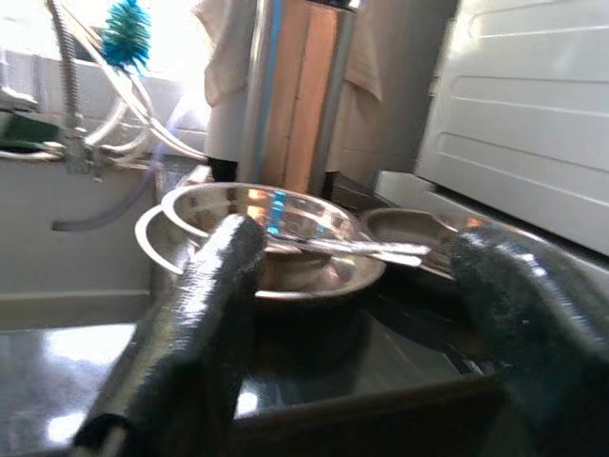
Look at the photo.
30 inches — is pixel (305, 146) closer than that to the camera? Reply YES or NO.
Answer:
YES.
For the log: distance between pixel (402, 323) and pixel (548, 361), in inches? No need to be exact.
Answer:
8
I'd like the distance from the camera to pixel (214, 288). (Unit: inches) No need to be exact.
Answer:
3
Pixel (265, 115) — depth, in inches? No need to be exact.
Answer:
17
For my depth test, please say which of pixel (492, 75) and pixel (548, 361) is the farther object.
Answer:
pixel (492, 75)
